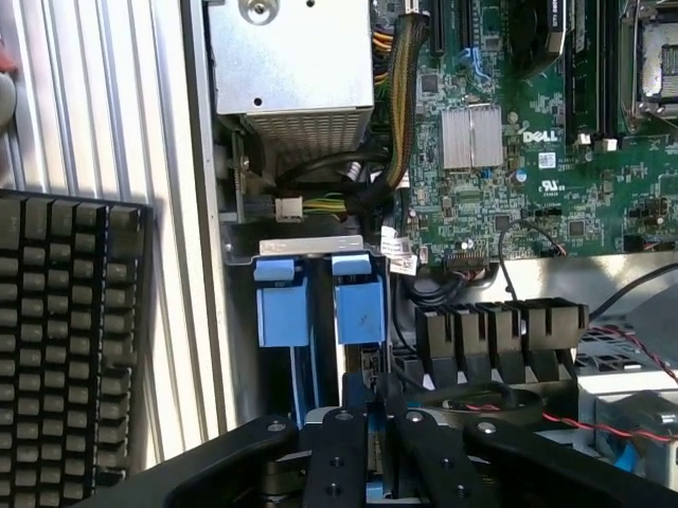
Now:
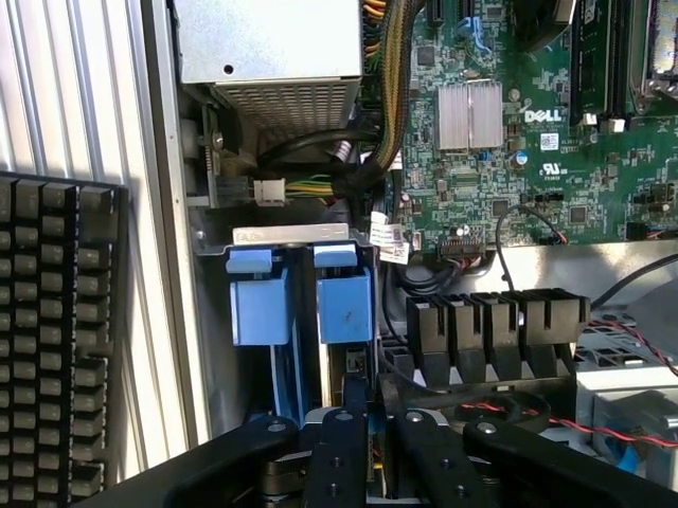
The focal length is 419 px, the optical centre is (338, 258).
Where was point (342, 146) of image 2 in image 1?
[353, 167]
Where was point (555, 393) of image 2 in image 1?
[558, 396]
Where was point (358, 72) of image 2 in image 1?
[371, 102]
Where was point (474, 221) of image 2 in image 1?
[477, 235]
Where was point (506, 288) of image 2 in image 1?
[510, 298]
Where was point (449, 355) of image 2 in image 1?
[456, 360]
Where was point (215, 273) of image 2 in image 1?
[243, 281]
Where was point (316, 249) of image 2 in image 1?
[334, 258]
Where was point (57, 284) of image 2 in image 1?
[87, 297]
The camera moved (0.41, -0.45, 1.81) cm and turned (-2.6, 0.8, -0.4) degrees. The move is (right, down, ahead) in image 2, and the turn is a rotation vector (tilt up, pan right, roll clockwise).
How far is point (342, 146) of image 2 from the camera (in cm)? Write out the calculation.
Same point in image 1: (353, 167)
Lens distortion: small
Without the rotation = (353, 167) rotated by (2.6, -0.8, 0.4) degrees = (348, 147)
Disparity in x = 348 - 342 = 6 px, too small to triangulate
Depth by eye ≈ 29.6 cm
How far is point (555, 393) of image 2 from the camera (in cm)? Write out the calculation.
Same point in image 1: (558, 396)
Lens distortion: small
Without the rotation = (558, 396) rotated by (2.6, -0.8, 0.4) degrees = (547, 376)
Disparity in y = 376 - 393 = -17 px
Pixels from centre = 376 - 258 = 118 px
Depth = (focal length * move down - pixels from centre * move ahead) / disparity = (419 * (-0.45) - 118 * 1.81) / (-17) = (-188.55 - 213.58) / (-17) = -402.13 / (-17) = 23.7 cm
